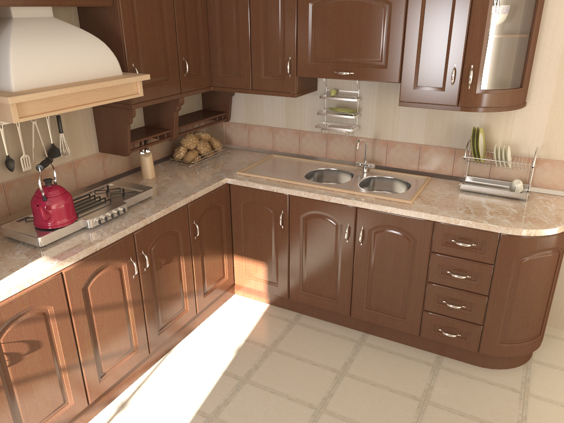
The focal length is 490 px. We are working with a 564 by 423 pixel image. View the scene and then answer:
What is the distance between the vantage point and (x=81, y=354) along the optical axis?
2.14 m

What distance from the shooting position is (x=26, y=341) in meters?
1.88

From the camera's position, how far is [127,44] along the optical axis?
8.02 ft

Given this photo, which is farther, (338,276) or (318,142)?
(318,142)

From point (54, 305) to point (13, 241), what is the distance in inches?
16.0

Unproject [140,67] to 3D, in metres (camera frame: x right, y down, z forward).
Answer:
(-0.74, -0.76, 2.56)

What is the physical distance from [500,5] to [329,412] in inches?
81.4

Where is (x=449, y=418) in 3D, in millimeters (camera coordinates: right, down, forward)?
(785, 970, 2285)

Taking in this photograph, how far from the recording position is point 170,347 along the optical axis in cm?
274

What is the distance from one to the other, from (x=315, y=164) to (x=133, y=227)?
1.32m

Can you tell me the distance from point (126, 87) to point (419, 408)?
2087 mm

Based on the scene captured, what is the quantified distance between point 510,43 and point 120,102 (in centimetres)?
198

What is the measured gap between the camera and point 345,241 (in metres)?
2.70

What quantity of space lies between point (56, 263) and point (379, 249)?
1577mm

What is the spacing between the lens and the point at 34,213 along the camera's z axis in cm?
211

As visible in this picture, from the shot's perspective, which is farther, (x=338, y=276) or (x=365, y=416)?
(x=338, y=276)

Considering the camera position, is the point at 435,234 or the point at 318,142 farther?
the point at 318,142

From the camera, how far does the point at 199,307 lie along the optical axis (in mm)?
2906

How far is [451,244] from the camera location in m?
2.42

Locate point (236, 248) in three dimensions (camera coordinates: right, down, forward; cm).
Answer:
(-29, 23, 310)

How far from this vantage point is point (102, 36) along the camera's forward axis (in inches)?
97.6

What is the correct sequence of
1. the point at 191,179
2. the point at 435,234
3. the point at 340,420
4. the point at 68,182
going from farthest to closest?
1. the point at 191,179
2. the point at 68,182
3. the point at 435,234
4. the point at 340,420

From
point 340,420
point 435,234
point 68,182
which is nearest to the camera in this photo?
point 340,420
